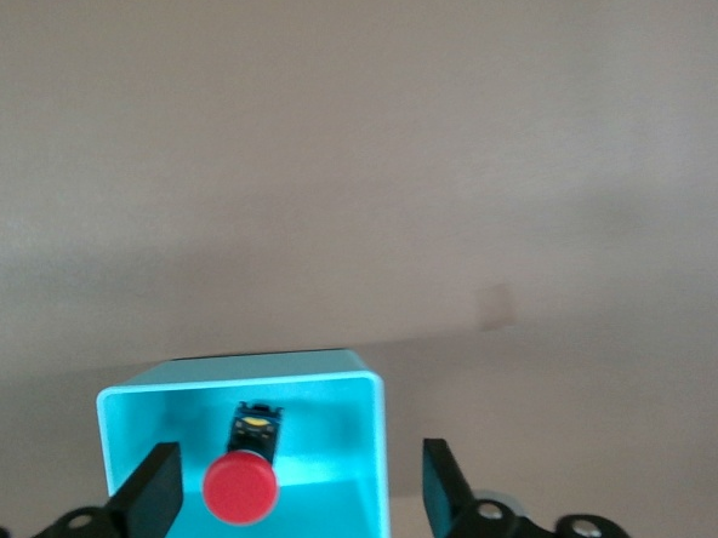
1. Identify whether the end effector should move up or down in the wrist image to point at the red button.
down
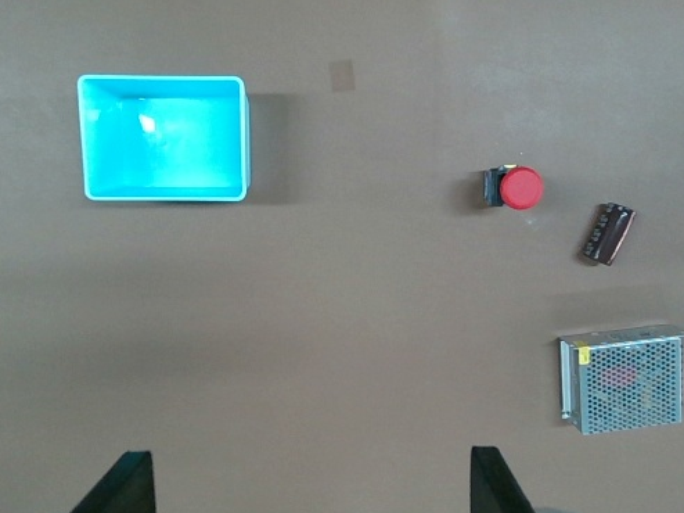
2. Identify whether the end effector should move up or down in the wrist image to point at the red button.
up
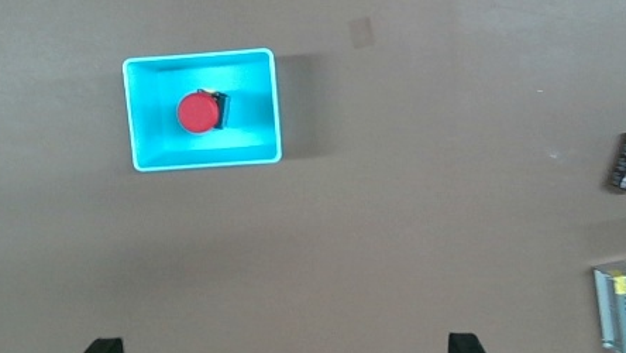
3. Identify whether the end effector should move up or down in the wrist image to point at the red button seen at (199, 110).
up
